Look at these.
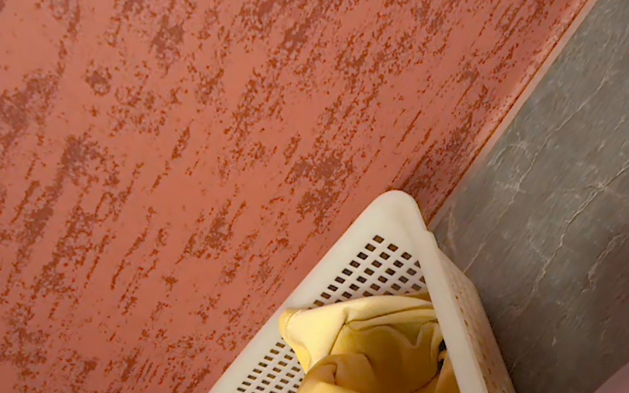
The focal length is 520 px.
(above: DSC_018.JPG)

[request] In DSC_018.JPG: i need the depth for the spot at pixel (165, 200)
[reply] Around 45.4 cm.
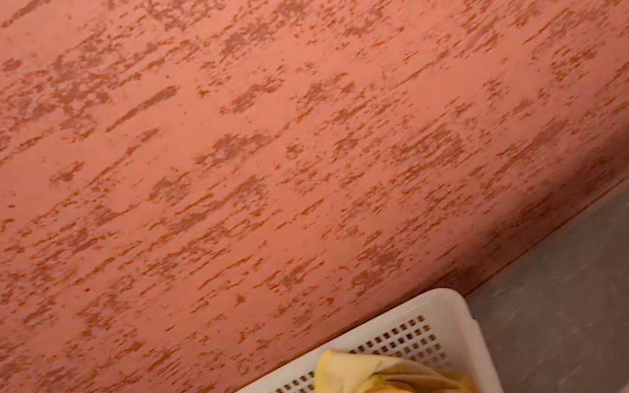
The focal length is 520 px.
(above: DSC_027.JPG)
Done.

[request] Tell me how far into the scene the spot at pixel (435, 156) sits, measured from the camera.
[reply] Around 56.1 cm.
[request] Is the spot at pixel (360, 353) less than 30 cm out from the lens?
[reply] No.
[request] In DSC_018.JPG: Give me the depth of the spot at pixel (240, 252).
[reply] Around 49.6 cm.
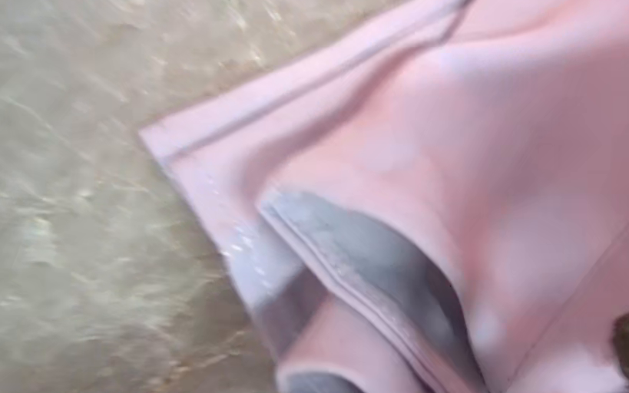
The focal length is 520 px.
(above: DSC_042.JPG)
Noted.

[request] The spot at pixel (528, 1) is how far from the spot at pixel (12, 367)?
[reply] Around 19.0 cm.
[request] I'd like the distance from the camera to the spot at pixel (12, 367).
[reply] Around 16.5 cm.
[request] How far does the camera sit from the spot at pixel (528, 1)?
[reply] Around 17.8 cm.
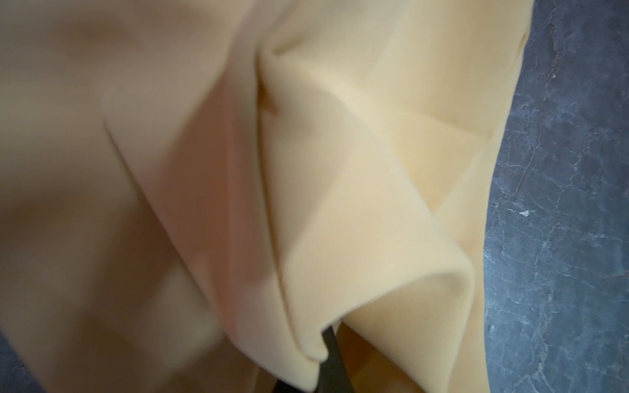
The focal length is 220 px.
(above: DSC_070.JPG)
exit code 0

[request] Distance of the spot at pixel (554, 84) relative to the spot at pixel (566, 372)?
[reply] Around 21.5 cm.
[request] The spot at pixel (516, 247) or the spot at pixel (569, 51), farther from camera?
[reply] The spot at pixel (569, 51).
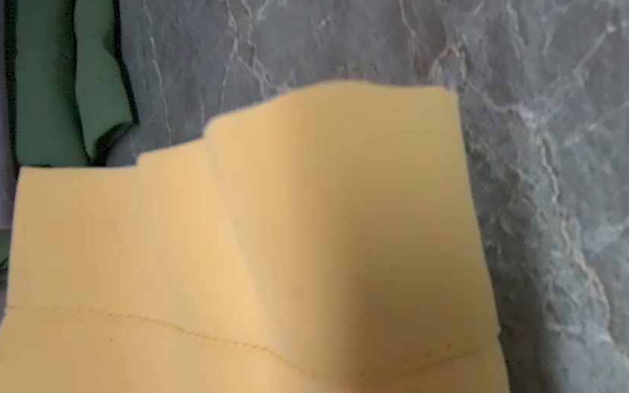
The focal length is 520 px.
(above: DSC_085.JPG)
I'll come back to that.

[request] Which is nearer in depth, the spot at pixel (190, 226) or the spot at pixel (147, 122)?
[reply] The spot at pixel (190, 226).
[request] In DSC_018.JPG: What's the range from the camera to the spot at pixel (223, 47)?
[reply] Around 40.2 cm.
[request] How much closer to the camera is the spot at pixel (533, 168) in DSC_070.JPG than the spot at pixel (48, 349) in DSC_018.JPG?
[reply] 32.6 cm.
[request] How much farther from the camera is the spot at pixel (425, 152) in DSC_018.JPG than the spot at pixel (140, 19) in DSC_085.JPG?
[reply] 29.5 cm.
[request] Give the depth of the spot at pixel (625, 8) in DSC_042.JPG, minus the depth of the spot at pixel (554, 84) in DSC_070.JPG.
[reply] -3.4 cm.
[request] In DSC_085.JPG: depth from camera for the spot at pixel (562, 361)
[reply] Around 8.1 cm.
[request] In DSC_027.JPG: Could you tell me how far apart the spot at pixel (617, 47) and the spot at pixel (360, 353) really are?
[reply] Around 43.6 cm.
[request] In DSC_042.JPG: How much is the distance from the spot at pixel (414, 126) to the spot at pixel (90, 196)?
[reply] Around 10.5 cm.
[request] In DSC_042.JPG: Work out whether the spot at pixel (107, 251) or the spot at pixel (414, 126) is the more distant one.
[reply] The spot at pixel (107, 251).
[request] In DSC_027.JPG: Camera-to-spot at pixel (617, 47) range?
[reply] Around 54.5 cm.
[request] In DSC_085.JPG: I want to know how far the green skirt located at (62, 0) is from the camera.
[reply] Around 20.3 cm.
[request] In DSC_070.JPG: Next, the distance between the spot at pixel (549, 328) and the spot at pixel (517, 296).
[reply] Around 2.5 cm.
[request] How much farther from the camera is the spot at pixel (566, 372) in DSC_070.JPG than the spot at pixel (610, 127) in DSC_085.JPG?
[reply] 6.6 cm.
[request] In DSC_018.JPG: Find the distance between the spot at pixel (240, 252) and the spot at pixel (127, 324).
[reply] Around 11.4 cm.
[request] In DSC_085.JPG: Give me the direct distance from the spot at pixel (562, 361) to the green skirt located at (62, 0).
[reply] Around 18.9 cm.
